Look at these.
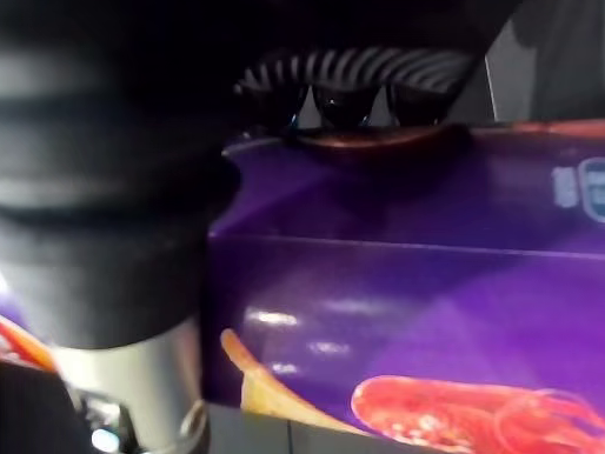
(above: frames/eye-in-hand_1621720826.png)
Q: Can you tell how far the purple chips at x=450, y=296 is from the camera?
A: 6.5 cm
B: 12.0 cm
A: A
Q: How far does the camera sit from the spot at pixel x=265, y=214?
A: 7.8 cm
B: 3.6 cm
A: A
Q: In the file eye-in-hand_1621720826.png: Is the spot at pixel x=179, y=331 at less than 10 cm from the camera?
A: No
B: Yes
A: B
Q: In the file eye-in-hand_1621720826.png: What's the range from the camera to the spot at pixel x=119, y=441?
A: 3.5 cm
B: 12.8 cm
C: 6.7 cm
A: C
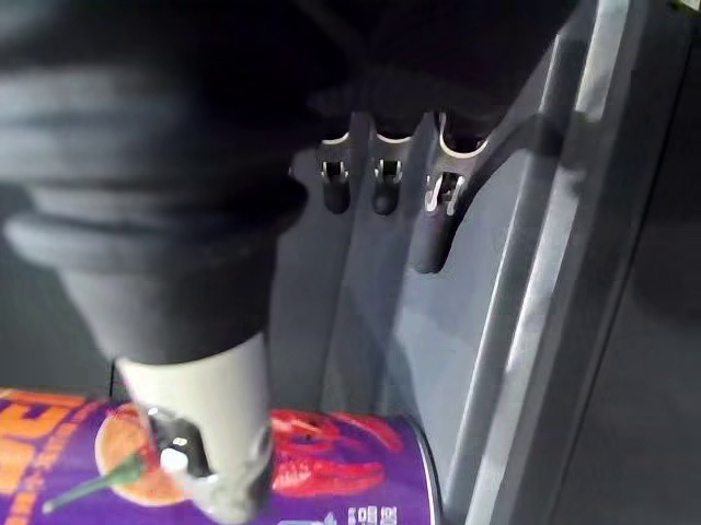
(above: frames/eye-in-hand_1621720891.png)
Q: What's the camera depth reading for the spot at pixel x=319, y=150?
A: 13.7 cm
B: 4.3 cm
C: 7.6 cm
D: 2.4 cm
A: A
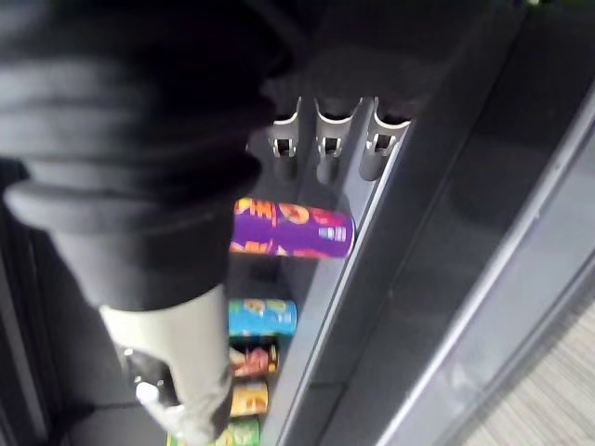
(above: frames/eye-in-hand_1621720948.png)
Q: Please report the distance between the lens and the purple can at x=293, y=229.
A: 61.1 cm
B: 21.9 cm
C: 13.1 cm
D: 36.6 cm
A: D
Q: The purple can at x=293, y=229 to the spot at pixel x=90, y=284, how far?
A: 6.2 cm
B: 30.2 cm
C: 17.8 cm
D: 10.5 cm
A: B
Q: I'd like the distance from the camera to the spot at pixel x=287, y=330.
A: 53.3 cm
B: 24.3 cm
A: A
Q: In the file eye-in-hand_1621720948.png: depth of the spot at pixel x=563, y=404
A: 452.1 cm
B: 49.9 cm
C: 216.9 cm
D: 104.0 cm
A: B
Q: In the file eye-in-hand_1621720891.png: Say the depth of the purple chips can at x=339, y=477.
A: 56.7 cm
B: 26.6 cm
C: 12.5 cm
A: C
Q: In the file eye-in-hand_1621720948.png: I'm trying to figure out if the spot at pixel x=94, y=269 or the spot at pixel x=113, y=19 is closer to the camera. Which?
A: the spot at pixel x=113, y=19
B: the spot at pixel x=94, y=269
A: A
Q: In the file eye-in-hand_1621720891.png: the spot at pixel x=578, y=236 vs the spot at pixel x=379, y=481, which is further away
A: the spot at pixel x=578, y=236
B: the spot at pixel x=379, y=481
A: B
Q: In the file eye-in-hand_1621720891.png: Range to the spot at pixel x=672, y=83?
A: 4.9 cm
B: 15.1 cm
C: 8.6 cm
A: C
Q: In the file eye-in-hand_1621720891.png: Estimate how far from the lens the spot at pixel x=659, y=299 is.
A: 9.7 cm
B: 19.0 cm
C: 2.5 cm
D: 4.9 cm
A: A
